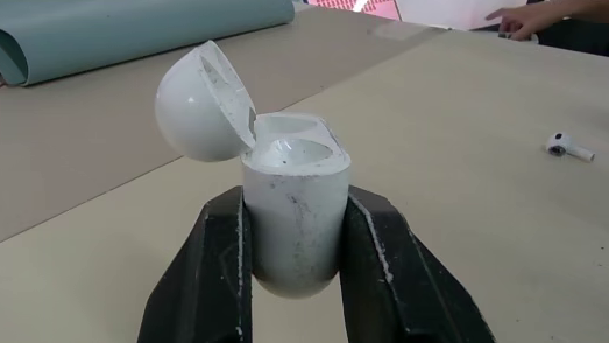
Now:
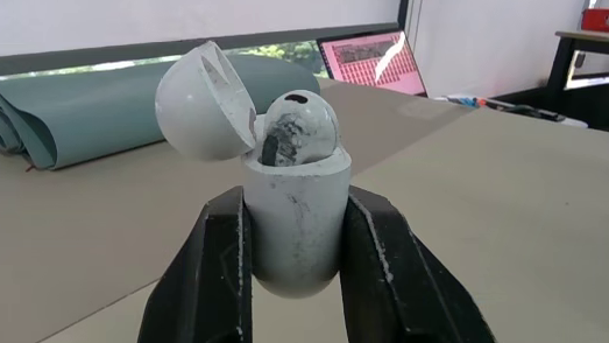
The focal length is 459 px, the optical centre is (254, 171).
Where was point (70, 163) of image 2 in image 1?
[43, 80]
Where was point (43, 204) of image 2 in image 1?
[18, 118]
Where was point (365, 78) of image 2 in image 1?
[340, 6]
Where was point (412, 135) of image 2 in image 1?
[385, 55]
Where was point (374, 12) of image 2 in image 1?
out of view
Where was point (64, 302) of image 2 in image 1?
[47, 200]
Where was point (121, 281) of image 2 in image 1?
[101, 181]
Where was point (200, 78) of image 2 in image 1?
moved
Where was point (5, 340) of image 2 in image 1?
out of view
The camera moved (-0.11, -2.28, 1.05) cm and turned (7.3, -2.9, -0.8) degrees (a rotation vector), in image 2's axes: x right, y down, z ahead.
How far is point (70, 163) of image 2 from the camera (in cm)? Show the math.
Same point in image 1: (43, 80)
Lens distortion: small
Corrected for the turn = (43, 80) rotated by (-7.3, 2.9, 0.8) degrees = (75, 138)
Parallax in y = 138 - 163 = -25 px
Pixels from centre = 138 - 171 = -33 px
Depth = (focal length * move down - pixels from centre * move ahead) / parallax = (459 * (-2.28) - (-33) * 1.05) / (-25) = (-1046.52 - (-34.65)) / (-25) = -1011.87 / (-25) = 40.5 cm
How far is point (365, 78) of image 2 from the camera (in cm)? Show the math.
Same point in image 1: (340, 6)
Lens distortion: small
Corrected for the turn = (340, 6) rotated by (-7.3, 2.9, 0.8) degrees = (363, 69)
Parallax in y = 69 - 78 = -9 px, too small to triangulate
Depth by eye ~ 104.9 cm
